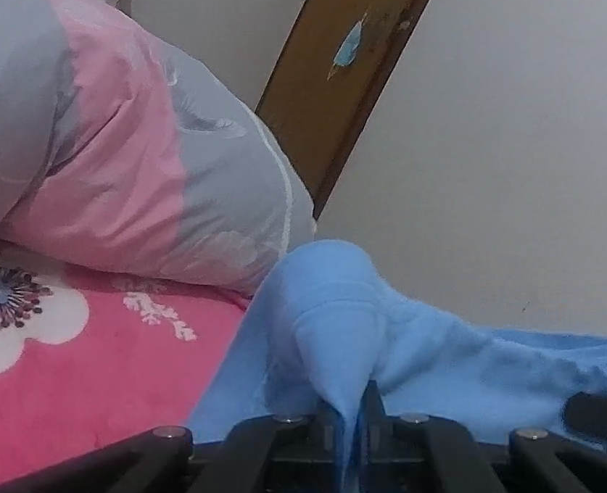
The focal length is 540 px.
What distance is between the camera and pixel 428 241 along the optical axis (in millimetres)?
1402

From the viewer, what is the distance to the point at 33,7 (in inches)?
18.04

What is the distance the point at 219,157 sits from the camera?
640 millimetres

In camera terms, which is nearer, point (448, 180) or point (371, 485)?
point (371, 485)

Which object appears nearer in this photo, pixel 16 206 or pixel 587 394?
pixel 587 394

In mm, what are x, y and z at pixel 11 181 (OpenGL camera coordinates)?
(-283, 63, -463)

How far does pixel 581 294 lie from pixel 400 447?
41.38 inches

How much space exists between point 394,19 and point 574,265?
40.03 inches

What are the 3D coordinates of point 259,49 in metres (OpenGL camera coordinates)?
(-0.213, 0.897, -2.343)

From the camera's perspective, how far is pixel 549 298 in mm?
1055

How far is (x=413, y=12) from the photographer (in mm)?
1554

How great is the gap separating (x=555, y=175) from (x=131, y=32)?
0.910 m

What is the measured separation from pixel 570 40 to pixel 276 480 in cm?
124.5

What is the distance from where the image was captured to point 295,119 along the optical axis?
84.19 inches

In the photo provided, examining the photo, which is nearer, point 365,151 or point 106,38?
point 106,38

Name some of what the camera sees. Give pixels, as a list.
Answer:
- light blue garment [457,350]

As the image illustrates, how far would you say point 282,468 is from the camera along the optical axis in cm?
9.0

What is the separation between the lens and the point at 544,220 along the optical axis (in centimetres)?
109.1
